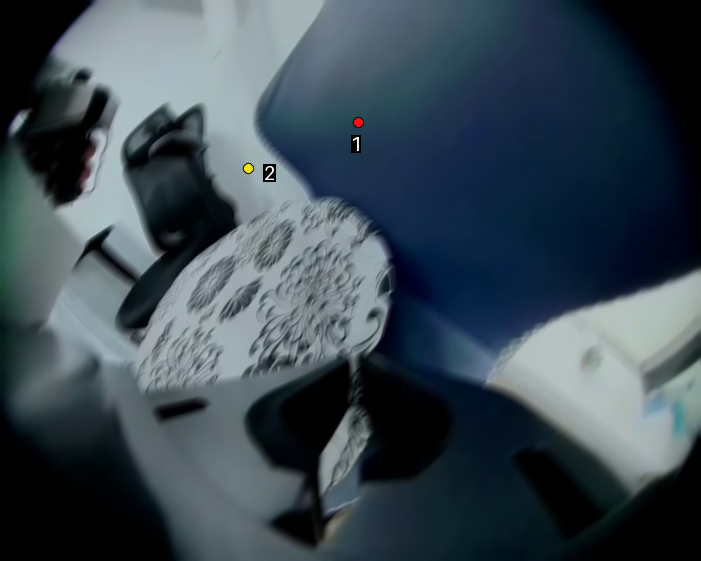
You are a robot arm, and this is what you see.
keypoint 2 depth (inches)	30.5
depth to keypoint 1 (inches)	4.0
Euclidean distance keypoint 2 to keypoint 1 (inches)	41.5
